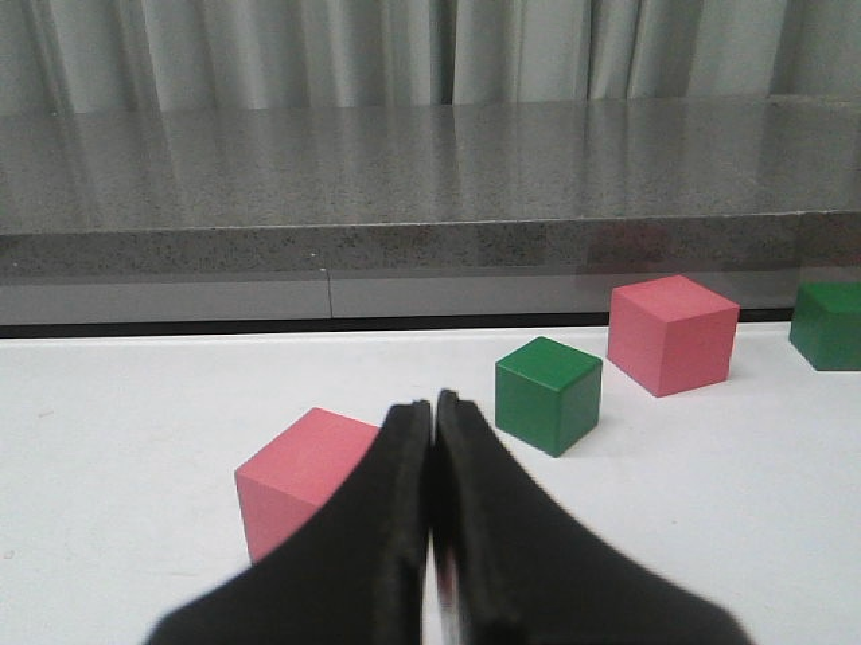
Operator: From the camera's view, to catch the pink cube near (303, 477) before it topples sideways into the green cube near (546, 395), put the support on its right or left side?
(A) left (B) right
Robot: B
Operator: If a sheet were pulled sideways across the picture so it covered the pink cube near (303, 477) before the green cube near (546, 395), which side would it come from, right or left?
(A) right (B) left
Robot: B
